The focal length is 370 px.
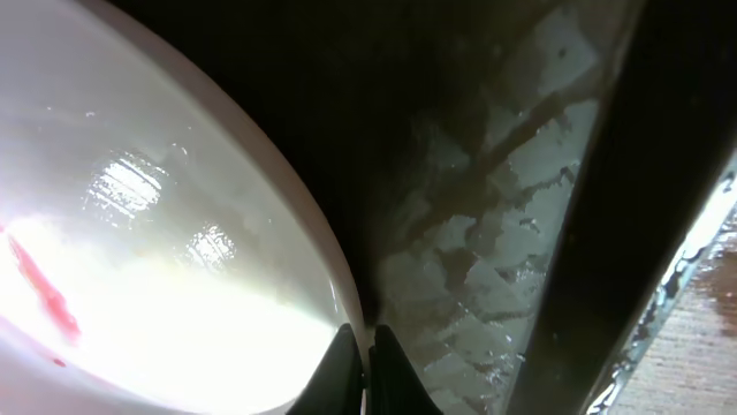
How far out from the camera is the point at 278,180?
8.1cm

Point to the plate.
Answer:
(150, 277)

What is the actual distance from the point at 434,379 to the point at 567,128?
8.0 centimetres

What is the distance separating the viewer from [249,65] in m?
0.07

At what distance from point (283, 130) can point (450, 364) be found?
0.08m

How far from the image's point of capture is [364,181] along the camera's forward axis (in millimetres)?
79

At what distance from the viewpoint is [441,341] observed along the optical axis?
100 mm

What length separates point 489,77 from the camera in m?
0.06

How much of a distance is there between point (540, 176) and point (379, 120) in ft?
0.10

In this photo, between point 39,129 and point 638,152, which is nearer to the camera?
point 638,152

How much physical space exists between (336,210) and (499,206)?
35 millimetres

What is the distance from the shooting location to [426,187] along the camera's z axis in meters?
0.08

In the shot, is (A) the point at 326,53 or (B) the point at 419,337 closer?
(A) the point at 326,53

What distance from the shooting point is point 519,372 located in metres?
0.10

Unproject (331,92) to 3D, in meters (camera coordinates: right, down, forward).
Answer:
(-0.006, -0.021, 0.070)

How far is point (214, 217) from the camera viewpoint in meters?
0.10

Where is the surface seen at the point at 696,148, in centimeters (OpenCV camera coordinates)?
(5.5, -1.0, 6.2)
